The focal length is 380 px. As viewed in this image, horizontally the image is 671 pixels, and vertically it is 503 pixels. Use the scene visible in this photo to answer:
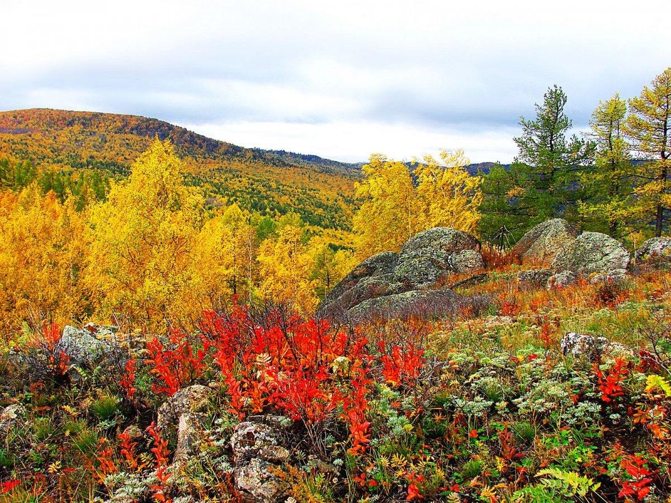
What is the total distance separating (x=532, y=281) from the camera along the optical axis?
10883 mm

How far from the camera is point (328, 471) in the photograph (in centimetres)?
280

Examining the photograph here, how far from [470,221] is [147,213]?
63.6 ft

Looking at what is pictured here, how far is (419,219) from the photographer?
26562mm

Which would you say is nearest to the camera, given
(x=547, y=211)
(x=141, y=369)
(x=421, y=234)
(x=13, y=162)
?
(x=141, y=369)

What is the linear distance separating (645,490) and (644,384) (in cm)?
133

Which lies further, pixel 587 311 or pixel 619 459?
pixel 587 311

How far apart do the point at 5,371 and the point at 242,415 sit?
3.45 metres

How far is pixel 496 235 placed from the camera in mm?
25500

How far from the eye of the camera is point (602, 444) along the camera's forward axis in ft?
8.78

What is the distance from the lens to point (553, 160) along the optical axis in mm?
25297

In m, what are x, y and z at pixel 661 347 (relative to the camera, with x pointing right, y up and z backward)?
(2.97, -0.88, -3.50)

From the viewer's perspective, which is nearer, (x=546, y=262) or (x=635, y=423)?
(x=635, y=423)

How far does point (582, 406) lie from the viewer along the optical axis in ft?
9.50

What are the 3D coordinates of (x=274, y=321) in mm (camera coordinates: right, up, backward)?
(-706, -810, -4477)

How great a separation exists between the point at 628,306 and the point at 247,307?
5498 mm

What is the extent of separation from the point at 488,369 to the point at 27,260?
79.6ft

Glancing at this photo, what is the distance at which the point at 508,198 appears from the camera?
2808 centimetres

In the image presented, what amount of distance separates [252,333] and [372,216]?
25.7 metres

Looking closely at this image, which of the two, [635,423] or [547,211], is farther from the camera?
[547,211]

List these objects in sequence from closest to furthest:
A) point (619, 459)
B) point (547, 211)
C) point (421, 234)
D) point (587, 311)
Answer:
1. point (619, 459)
2. point (587, 311)
3. point (421, 234)
4. point (547, 211)

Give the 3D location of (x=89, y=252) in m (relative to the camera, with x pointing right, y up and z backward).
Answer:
(-13.98, -0.08, -21.88)

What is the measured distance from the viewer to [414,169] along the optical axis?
3028 cm
